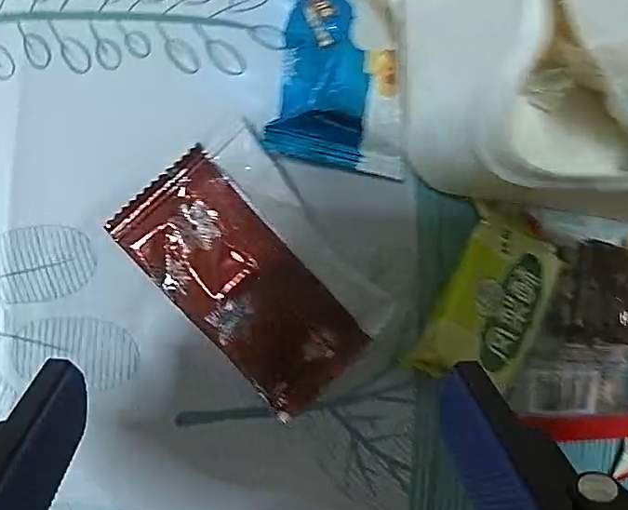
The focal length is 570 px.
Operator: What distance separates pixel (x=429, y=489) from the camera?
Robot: approximately 8.1 inches
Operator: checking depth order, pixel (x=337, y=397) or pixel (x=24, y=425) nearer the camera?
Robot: pixel (x=24, y=425)
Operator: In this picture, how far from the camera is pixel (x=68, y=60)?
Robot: approximately 6.4 inches
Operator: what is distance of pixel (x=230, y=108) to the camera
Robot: approximately 7.2 inches
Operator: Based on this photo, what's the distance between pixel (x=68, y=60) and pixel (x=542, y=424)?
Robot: approximately 8.3 inches
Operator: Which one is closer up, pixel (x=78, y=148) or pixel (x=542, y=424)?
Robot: pixel (x=78, y=148)
